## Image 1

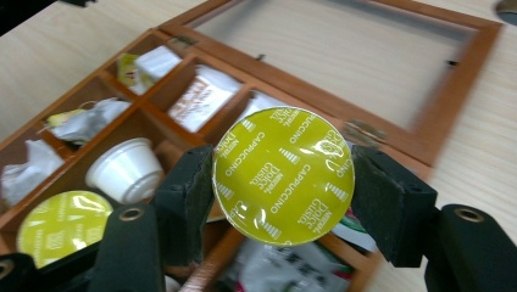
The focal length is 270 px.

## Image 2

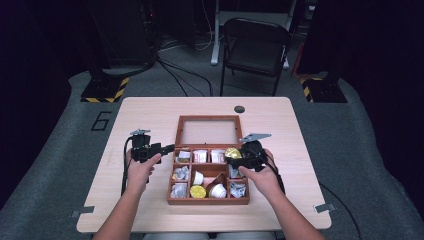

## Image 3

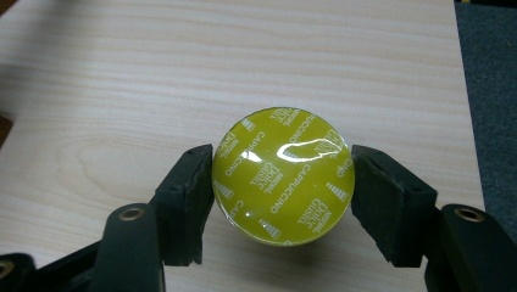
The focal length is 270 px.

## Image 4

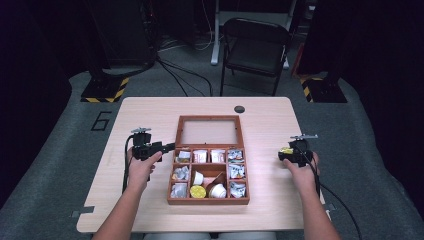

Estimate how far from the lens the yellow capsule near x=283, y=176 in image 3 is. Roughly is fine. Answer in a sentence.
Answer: It's roughly 0.08 m from the lens.
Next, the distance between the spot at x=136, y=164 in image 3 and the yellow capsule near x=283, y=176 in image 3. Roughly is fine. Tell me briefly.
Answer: Close to 0.10 m.
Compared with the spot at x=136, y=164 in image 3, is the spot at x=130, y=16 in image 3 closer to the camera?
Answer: No
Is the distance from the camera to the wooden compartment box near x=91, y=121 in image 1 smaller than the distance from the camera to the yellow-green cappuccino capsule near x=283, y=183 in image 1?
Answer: No
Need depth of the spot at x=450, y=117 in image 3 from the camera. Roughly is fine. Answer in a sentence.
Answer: It's roughly 0.15 m from the lens.
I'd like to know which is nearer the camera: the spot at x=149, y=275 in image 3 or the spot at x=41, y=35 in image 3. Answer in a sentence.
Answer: The spot at x=149, y=275 in image 3 is closer.
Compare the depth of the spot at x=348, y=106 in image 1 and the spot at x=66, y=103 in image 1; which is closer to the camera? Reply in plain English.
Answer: The spot at x=348, y=106 in image 1, by the look of it.
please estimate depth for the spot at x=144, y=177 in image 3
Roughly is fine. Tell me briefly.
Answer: Maybe 0.14 m.
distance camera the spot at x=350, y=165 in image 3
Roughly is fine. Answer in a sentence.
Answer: It's roughly 0.09 m from the lens.
